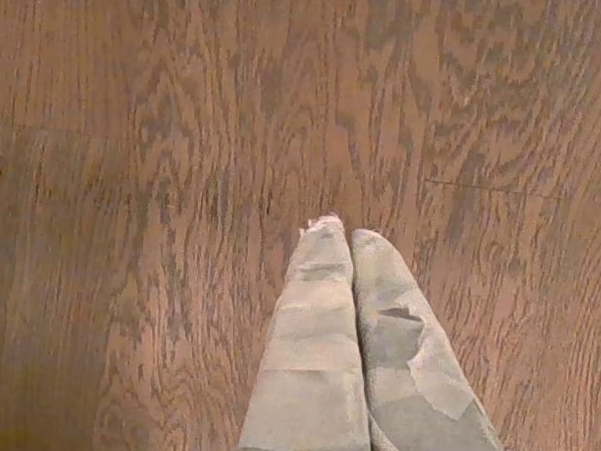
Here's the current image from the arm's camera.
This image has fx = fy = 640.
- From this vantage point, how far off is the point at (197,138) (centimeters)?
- I'd say 56.3cm.
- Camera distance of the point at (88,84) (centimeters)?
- Looks like 56.1cm.
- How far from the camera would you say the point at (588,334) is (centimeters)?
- I'd say 57.2cm.
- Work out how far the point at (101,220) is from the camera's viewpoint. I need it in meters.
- Close to 0.559m.
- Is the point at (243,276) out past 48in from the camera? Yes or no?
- No
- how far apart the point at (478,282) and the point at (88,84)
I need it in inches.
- Best guess: 15.0in.
